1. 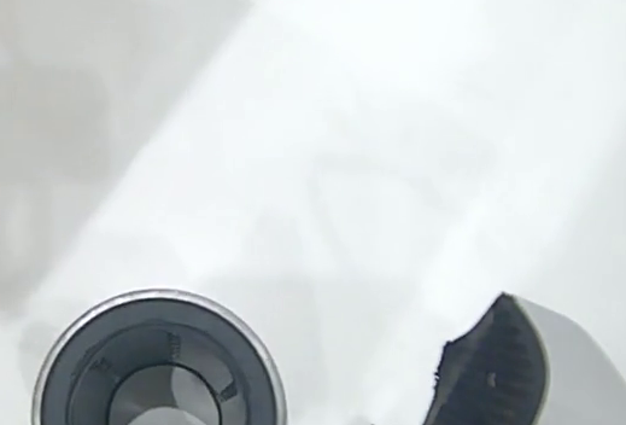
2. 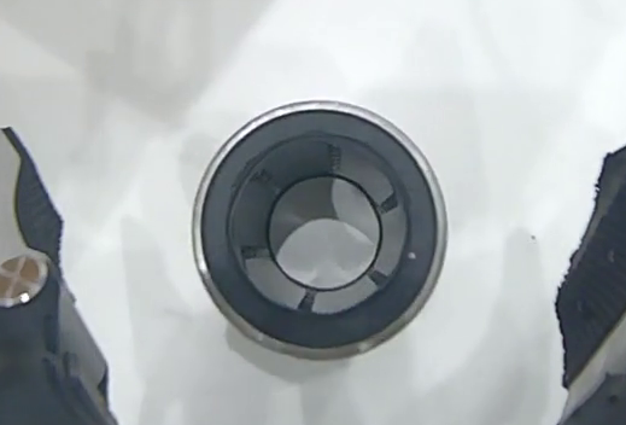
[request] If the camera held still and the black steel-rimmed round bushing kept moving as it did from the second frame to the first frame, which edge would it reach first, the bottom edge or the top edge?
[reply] The bottom edge.
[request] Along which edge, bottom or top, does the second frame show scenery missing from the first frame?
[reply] Bottom.
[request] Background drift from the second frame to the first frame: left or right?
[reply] Left.
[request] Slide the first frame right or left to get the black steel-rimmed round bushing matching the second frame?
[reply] Right.
